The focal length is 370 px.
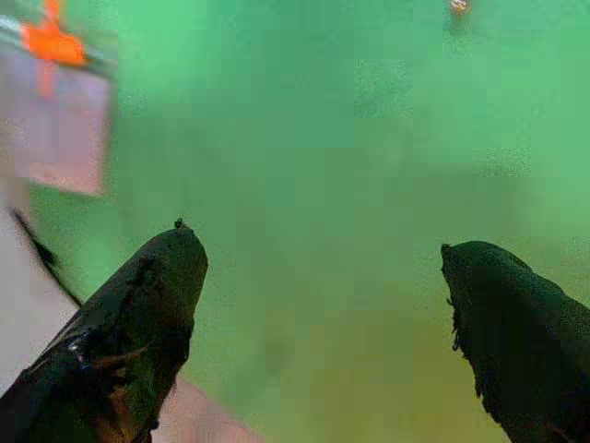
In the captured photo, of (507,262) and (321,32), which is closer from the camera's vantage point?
(507,262)

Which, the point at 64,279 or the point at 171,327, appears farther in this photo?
the point at 64,279

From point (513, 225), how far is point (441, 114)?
0.046 metres

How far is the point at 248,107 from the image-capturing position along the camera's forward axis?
164mm

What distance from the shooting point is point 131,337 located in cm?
6.3

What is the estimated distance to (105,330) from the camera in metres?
0.061

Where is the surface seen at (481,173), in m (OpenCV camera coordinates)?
(0.064, -0.015, 0.128)

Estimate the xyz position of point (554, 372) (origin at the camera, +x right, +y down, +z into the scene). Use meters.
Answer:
(0.042, 0.025, 0.060)

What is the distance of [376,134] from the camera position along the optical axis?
0.141 meters

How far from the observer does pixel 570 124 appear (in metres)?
0.113

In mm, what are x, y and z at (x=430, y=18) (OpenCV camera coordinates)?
(44, -64, 120)

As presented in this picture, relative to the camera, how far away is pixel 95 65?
0.198 meters

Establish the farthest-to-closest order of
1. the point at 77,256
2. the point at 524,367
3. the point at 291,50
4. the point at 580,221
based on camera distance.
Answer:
the point at 77,256, the point at 291,50, the point at 580,221, the point at 524,367

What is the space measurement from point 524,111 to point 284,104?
8.6 cm

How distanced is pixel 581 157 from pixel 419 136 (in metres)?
0.048

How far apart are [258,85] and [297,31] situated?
27 millimetres

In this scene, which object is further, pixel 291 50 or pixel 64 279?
pixel 64 279

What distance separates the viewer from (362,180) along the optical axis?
5.92 inches

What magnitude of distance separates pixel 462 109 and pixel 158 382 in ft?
0.390

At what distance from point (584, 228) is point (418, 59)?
77 mm

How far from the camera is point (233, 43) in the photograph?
156 mm

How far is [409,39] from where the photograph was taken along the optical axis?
0.408 ft

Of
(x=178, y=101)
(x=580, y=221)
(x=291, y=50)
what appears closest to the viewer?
(x=580, y=221)
